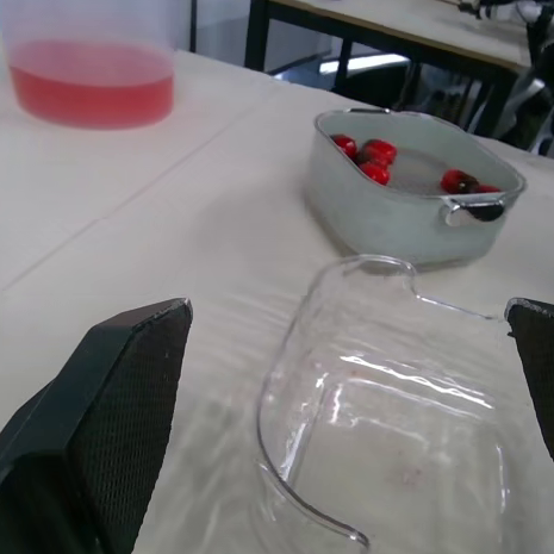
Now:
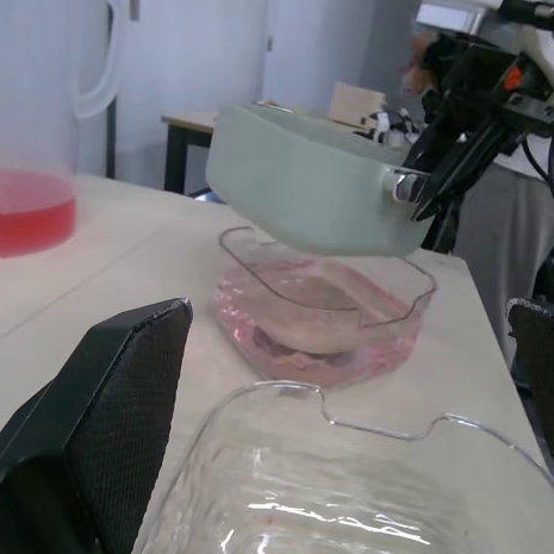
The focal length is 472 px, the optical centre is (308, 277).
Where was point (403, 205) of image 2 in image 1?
moved
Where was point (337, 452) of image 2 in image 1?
[414, 326]
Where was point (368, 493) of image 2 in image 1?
[440, 362]
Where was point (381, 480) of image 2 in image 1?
[452, 353]
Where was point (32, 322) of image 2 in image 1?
[146, 190]
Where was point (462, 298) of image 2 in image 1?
[549, 199]
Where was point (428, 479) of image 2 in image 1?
[495, 358]
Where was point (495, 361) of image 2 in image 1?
out of view
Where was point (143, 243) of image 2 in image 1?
[236, 122]
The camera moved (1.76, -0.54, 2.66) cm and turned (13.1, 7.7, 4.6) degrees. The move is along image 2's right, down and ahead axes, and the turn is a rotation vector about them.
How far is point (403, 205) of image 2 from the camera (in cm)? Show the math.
Match in image 1: it moved, so can't triangulate
Depth by eye ≈ 29.5 cm
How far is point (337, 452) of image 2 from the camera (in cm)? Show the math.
Match in image 1: (414, 326)
Lens distortion: small
With the camera's turn undone = (414, 326) rotated by (-13.1, -7.7, -4.6) degrees = (360, 431)
Parallax in x = 360 - 337 = 23 px
Pixels from centre = 360 - 308 = 52 px
Depth = (focal length * move right - pixels from centre * move ahead) / parallax = (472 * 1.76 - 52 * 2.66) / 23 = (830.72 - 138.32) / 23 = 692.4 / 23 = 30.1 cm
